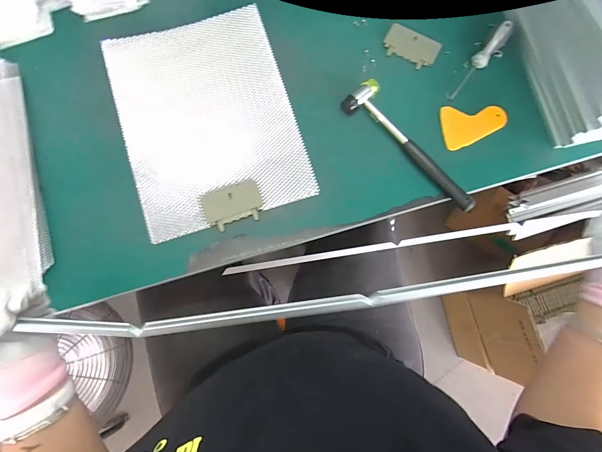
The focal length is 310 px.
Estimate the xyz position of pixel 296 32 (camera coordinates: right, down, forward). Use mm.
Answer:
(-7, -314, 511)

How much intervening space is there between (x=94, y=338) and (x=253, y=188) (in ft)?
2.659

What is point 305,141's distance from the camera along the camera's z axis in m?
0.472

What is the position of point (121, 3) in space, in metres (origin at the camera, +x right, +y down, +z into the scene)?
(-0.289, -0.358, 0.507)

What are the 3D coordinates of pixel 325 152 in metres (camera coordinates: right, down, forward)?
(0.036, -0.109, 0.465)

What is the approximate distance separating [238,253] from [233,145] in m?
0.164

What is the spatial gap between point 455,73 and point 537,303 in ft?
2.160

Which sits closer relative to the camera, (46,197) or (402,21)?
(46,197)

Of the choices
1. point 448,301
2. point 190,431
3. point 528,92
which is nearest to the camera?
point 190,431

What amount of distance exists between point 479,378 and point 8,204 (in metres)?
1.411

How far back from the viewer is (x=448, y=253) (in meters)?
1.155

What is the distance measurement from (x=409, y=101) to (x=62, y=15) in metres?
0.583

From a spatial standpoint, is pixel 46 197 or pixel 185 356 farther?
pixel 185 356

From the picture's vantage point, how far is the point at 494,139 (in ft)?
1.651

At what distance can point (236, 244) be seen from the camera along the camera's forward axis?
1.492 feet

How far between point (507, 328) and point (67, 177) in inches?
39.07

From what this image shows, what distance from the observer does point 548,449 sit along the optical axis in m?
0.266

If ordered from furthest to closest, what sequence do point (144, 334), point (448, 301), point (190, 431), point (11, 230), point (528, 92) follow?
point (448, 301)
point (528, 92)
point (11, 230)
point (144, 334)
point (190, 431)

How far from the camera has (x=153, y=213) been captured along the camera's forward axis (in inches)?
17.68

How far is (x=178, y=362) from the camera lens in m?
0.538

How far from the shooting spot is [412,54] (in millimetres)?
502

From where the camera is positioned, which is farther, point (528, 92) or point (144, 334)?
point (528, 92)

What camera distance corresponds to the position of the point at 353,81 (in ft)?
1.619
